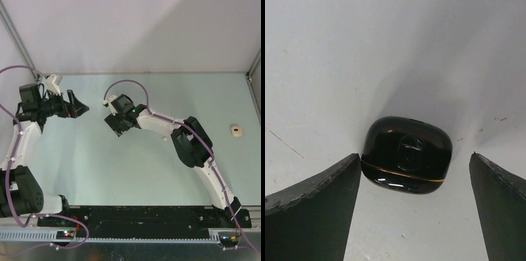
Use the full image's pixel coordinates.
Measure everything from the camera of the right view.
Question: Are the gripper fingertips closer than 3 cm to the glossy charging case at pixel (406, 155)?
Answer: Yes.

